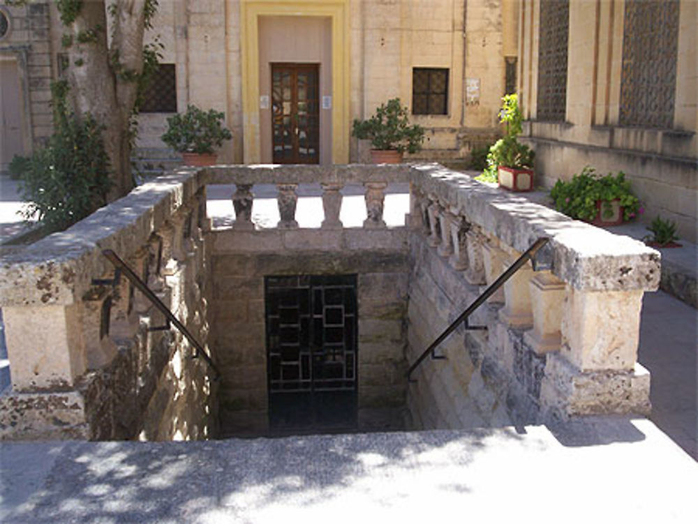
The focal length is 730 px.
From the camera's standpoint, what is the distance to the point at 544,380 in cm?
359

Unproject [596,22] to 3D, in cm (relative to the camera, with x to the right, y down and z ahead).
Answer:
(365, -353, 1072)

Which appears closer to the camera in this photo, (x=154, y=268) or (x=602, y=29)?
(x=154, y=268)

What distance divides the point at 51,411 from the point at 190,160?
39.8ft

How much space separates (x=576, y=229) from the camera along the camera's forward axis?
12.0 ft

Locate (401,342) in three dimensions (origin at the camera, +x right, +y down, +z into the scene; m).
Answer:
(0.59, 0.92, 8.30)

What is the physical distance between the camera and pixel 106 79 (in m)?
8.31

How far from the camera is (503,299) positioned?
4.70 meters

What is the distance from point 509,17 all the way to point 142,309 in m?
14.4

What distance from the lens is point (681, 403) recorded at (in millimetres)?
4262

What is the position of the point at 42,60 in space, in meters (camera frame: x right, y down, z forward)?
(-7.13, -4.69, 16.89)

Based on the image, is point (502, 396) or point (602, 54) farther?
point (602, 54)

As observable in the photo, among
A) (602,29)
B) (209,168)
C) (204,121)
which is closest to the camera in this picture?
(209,168)

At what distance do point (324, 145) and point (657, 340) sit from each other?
12.5 metres

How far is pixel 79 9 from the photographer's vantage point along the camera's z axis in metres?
8.02

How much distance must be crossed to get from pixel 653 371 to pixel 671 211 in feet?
14.6

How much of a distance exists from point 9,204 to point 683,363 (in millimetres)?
11541

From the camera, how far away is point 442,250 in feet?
20.6

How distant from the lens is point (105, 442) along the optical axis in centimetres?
317

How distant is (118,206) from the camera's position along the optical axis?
4.80m

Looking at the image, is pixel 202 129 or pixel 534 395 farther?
pixel 202 129

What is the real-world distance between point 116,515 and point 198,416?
4.09 m

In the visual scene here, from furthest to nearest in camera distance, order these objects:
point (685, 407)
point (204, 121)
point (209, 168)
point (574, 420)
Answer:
point (204, 121), point (209, 168), point (685, 407), point (574, 420)
